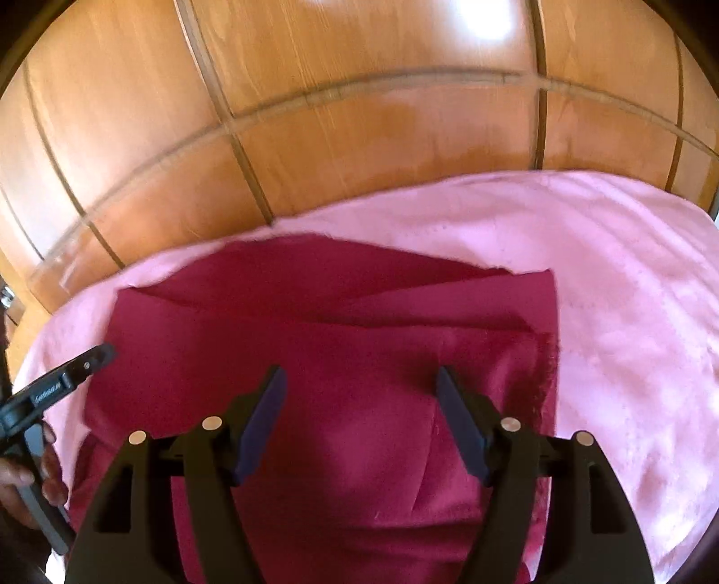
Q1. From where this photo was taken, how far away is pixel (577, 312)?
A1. 0.163 m.

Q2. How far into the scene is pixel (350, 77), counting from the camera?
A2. 0.250 m.

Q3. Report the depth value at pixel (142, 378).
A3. 0.165 m.

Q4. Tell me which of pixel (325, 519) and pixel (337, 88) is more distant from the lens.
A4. Pixel (337, 88).

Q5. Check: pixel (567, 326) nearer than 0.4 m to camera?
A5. Yes.

